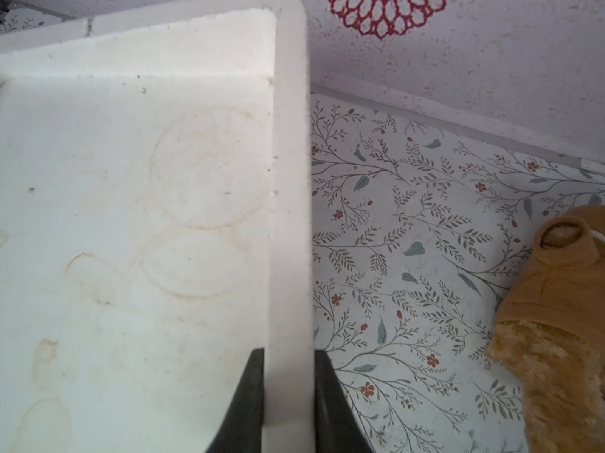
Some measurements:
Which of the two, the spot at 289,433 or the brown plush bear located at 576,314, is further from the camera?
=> The brown plush bear located at 576,314.
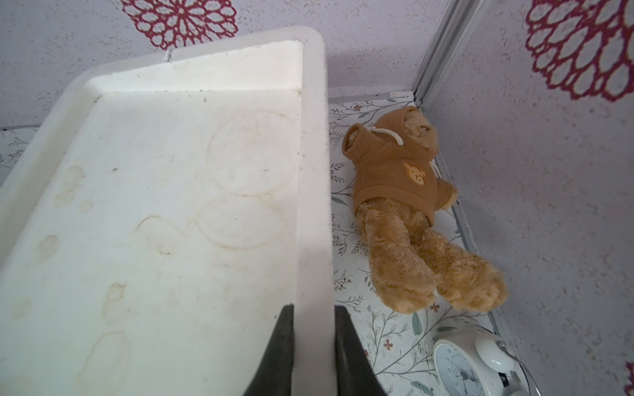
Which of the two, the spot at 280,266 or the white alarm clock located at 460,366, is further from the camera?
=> The white alarm clock located at 460,366.
